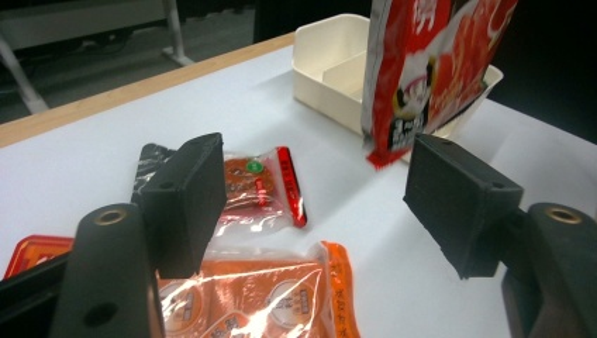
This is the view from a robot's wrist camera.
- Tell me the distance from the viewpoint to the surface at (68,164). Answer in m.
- 0.313 metres
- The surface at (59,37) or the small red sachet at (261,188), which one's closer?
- the small red sachet at (261,188)
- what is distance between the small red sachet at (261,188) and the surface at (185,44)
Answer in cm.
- 193.6 centimetres
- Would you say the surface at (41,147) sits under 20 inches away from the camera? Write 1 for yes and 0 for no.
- 1
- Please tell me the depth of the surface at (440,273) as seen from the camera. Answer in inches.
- 10.5 inches
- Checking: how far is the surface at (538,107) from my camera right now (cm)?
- 50.6 centimetres
